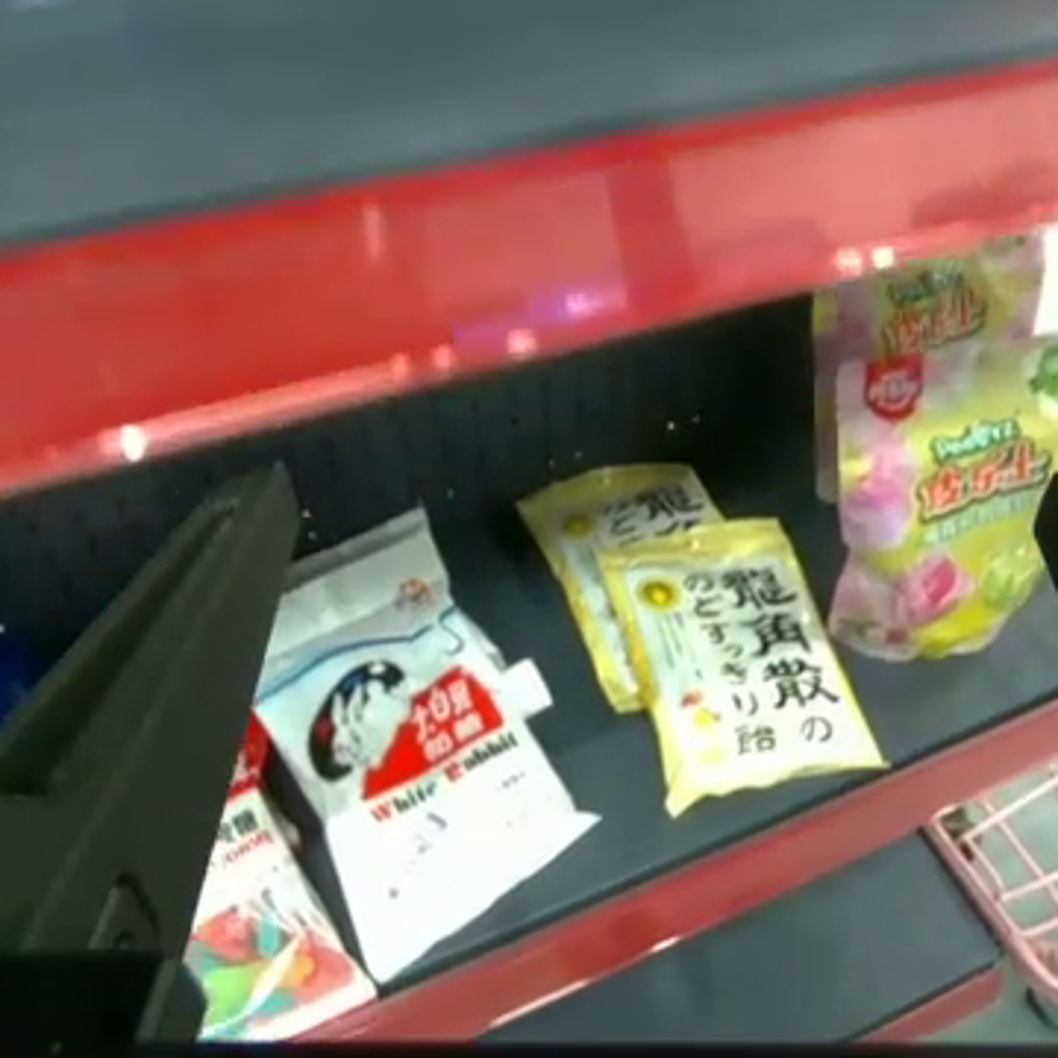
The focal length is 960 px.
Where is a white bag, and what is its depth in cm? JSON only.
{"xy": [409, 747], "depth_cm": 52.4}
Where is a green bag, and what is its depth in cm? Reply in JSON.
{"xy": [930, 442], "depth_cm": 53.3}
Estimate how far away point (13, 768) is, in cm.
8.1
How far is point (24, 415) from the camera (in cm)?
17.5
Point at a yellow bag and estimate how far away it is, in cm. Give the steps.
Pixel: (747, 653)
Edges: (641, 686), (828, 634)
Size in pixels = sqrt((828 - 641)**2 + (686 - 634)**2) = 194 px
True size ~ 12.5 cm
Distance = focal length * true size / size in pixels = 960 * 12.5 / 194 = 61.9 cm
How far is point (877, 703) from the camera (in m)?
0.60
